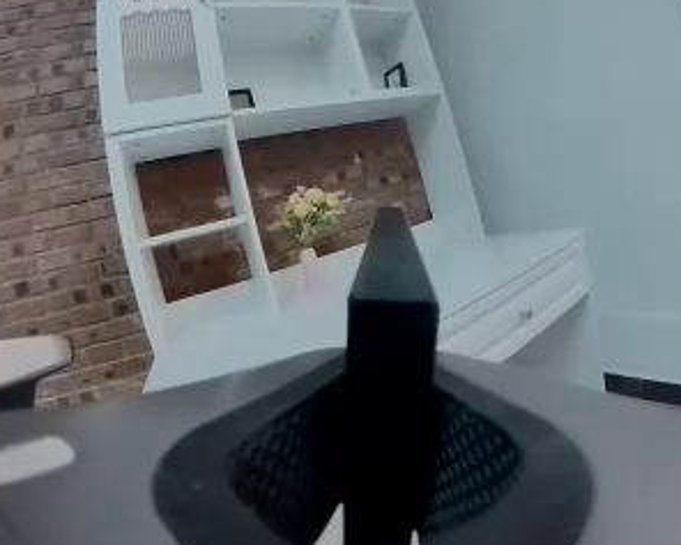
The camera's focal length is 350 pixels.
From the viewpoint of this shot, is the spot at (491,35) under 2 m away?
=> yes
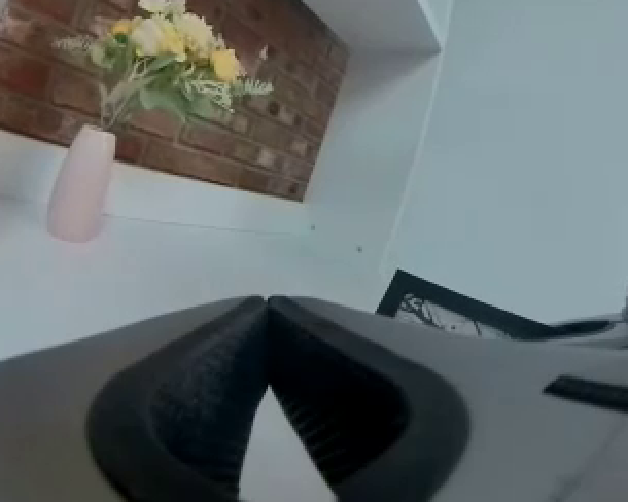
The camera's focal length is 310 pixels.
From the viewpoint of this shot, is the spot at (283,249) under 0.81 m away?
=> yes
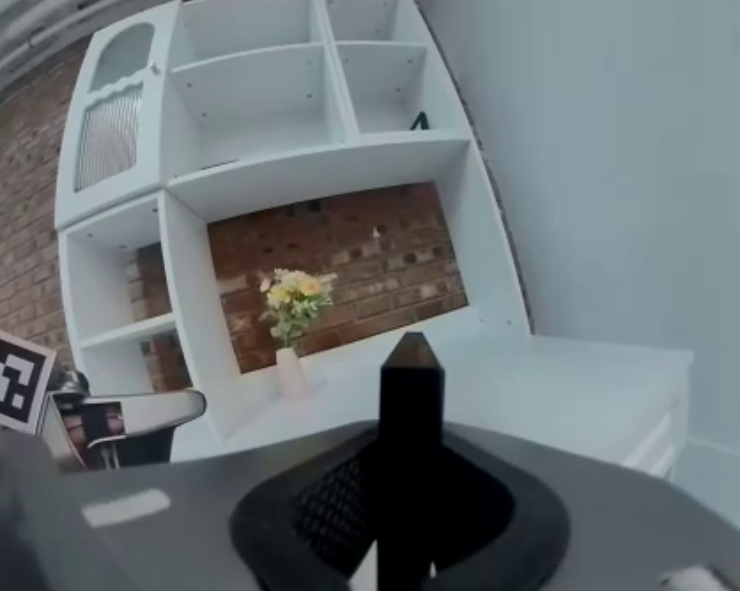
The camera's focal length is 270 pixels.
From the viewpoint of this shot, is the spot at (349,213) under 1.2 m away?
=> yes
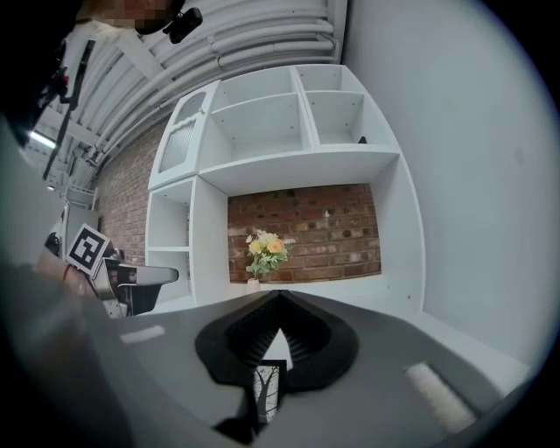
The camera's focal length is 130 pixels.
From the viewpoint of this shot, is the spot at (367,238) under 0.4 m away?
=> no
